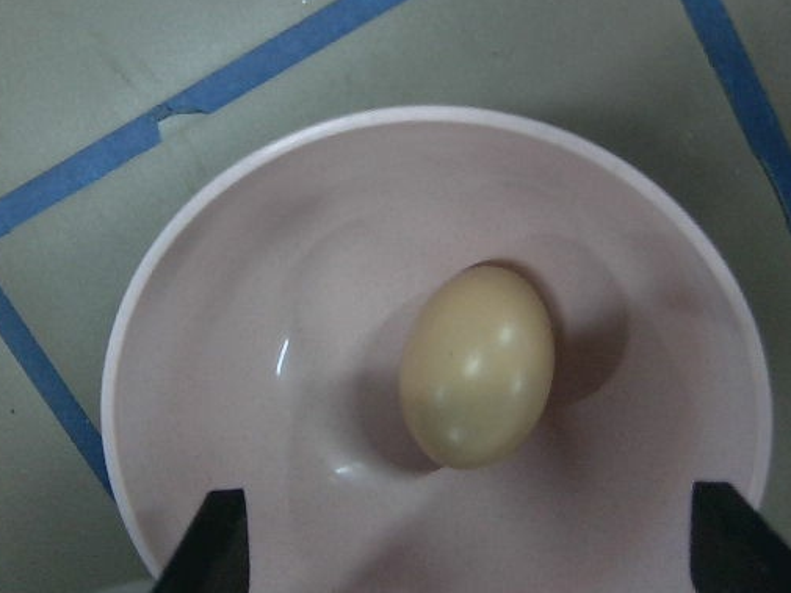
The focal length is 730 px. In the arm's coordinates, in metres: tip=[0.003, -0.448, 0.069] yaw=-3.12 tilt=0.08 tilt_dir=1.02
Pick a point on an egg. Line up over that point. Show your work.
Egg: at (481, 345)
Spot straight below the gripper: (459, 436)
Error right in the picture ~ 0.007 m
Error up in the picture ~ 0.024 m
Picture right, in the arm's axes = (cos(yaw), sin(yaw)) = (cos(-3.12), sin(-3.12)) = (-1.000, -0.022)
Picture up, in the arm's axes = (-sin(yaw), cos(yaw)) = (0.022, -1.000)
Move = error right * picture right + error up * picture up = 0.007 * (-1.000, -0.022) + 0.024 * (0.022, -1.000) = (-0.006, -0.024) m
New position = tip + move = (0.003, -0.448) + (-0.006, -0.024) = (-0.003, -0.472) m
Distance to move = sqrt((-0.006)**2 + (-0.024)**2) = 0.025 m
Lined up already (within 0.02 m)? 0.025 >= 0.02, so no
